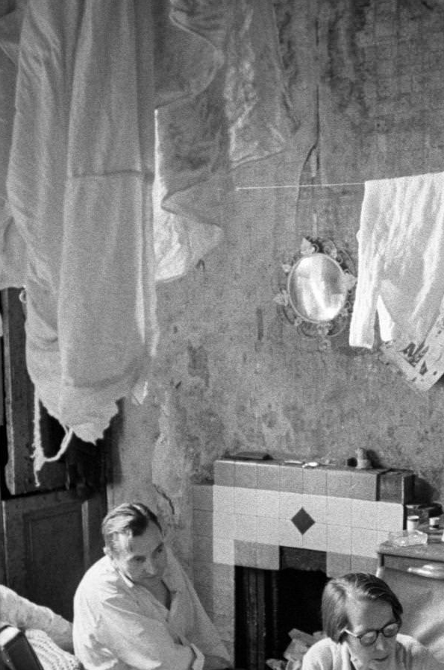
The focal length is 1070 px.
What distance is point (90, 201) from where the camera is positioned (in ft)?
5.88

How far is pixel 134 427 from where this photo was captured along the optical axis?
231 inches

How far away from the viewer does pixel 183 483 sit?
569cm

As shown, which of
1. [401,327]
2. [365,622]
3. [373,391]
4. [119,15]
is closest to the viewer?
[119,15]

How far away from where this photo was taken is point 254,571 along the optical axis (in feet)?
17.7

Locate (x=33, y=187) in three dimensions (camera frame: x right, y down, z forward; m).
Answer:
(-0.31, -0.24, 1.85)

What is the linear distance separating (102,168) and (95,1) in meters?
0.26

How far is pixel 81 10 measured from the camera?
71.8 inches

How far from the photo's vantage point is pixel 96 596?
430 cm

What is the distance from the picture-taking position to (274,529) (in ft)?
17.2

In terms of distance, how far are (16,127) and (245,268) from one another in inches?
148

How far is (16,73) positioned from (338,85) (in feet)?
11.5

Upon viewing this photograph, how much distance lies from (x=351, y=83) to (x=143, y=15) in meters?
3.53

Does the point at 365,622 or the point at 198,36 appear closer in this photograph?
the point at 198,36

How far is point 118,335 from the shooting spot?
1790 mm

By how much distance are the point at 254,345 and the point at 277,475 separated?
70 cm

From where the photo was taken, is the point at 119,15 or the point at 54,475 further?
the point at 54,475

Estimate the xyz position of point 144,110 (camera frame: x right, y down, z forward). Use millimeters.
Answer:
(-123, -359, 1820)

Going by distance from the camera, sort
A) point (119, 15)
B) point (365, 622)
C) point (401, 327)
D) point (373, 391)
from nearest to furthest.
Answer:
1. point (119, 15)
2. point (365, 622)
3. point (401, 327)
4. point (373, 391)

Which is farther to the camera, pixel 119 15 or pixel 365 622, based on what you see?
pixel 365 622

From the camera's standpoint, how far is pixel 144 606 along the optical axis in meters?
4.29

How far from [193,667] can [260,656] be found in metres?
1.21

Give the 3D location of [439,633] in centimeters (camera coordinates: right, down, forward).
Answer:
(81, 110, 383)
